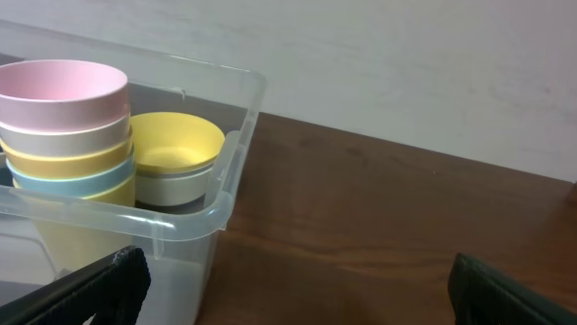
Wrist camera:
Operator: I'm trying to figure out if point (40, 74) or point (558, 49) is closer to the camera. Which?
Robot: Point (40, 74)
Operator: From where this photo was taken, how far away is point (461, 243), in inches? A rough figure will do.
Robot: 15 inches
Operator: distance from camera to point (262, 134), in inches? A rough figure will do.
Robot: 21 inches
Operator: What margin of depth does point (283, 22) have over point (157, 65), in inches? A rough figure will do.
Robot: 6 inches
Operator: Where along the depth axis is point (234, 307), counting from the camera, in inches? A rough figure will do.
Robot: 10 inches
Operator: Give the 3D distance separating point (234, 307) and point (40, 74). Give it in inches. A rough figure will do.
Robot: 9 inches
